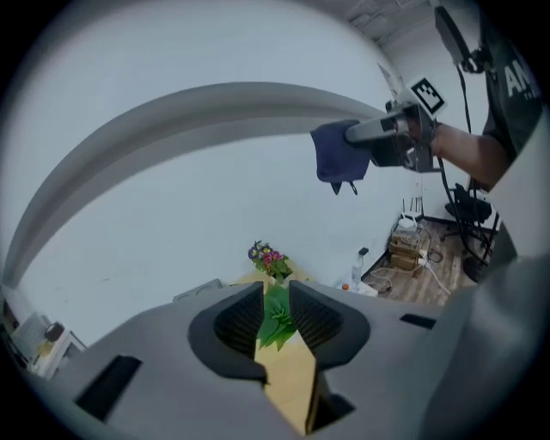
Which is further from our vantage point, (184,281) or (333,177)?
(184,281)

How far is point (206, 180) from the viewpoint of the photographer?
1.498 feet

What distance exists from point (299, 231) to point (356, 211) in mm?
490

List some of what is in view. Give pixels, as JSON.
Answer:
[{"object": "plant", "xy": [275, 308]}]

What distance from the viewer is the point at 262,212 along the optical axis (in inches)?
22.49

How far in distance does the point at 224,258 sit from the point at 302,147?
2.118 feet

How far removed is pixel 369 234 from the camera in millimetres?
966

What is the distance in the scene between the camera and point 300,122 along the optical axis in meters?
0.560

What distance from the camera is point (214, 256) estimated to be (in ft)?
1.699

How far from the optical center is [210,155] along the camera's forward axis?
0.443 m

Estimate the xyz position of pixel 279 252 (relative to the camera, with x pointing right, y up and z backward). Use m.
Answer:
(0.018, -0.165, -0.641)

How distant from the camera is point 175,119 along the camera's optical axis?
0.347 metres

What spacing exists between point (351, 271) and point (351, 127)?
1110mm

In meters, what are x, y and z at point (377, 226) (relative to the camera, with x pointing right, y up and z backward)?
(0.934, -0.064, -1.014)

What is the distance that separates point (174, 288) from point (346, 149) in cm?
77.4

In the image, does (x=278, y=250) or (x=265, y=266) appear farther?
(x=278, y=250)

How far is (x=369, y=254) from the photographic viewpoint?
1.050 meters
